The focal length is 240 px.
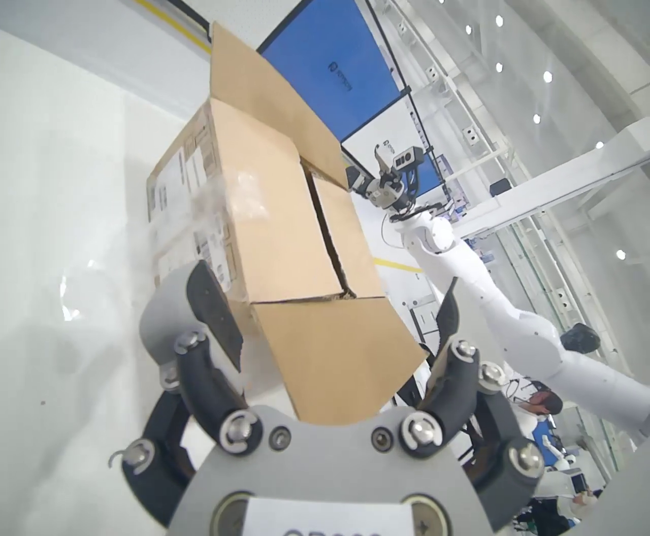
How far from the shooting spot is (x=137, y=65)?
1.178 meters

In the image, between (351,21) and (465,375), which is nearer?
(465,375)

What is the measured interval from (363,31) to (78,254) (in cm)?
284.8

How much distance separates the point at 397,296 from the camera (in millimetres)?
3012

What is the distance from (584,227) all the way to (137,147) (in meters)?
9.648

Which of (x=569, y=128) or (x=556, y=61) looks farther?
(x=569, y=128)

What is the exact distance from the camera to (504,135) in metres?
5.819

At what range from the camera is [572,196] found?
531.8cm

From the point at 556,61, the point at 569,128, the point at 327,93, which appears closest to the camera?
the point at 327,93

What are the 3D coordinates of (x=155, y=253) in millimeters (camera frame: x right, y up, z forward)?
(-219, 19, 294)

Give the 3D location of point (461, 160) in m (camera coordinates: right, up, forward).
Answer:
(3.228, 2.681, 5.903)

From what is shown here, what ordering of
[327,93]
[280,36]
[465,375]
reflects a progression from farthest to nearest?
[327,93]
[280,36]
[465,375]

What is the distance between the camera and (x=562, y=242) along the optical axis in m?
6.574

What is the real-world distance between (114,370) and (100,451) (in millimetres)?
69

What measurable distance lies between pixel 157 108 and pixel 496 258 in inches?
354.79

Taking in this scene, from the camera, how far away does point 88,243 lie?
24.6 centimetres

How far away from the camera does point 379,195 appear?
505mm

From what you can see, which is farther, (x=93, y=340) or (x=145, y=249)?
(x=145, y=249)

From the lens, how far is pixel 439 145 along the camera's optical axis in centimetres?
577.3

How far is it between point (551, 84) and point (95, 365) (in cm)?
747.2

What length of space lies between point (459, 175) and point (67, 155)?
23.147 feet

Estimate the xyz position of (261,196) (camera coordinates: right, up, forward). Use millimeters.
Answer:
(-72, 75, 251)

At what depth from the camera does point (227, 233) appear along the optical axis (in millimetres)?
213
